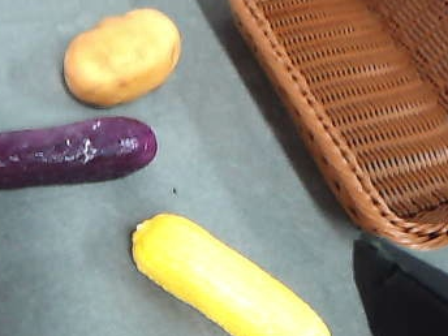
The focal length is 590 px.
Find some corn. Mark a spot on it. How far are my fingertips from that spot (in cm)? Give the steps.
Where the fingertips would meet: at (156, 255), depth ≈ 13.3 cm
Corn: at (232, 291), depth ≈ 34.2 cm
Ahead = object depth − fingertip depth = 34.2 − 13.3 = 20.9 cm
Right of the fingertips ≈ 4.4 cm
Down from the fingertips ≈ 6.2 cm
Distance = √(ahead² + right² + down²) = √(20.9² + 4.4² + 6.2²) = 22.2 cm
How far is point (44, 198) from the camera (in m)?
0.396
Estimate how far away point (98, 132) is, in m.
0.387
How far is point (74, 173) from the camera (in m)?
0.386
